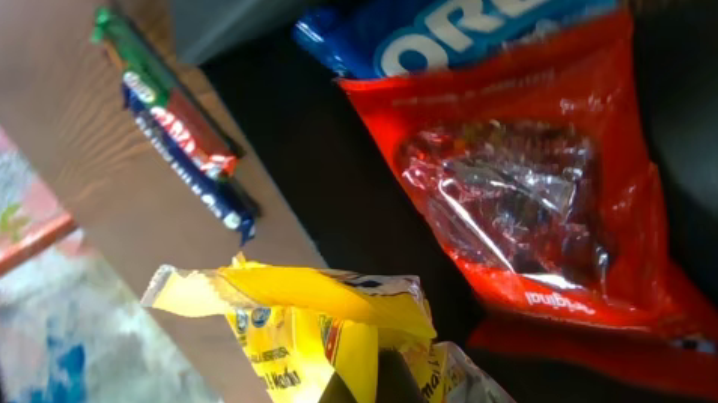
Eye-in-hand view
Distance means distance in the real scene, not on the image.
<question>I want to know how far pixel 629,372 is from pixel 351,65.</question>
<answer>160 mm</answer>
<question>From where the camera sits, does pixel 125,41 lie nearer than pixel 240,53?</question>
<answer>no</answer>
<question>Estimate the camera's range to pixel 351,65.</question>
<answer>195 mm</answer>
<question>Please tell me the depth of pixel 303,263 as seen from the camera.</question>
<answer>383 mm</answer>
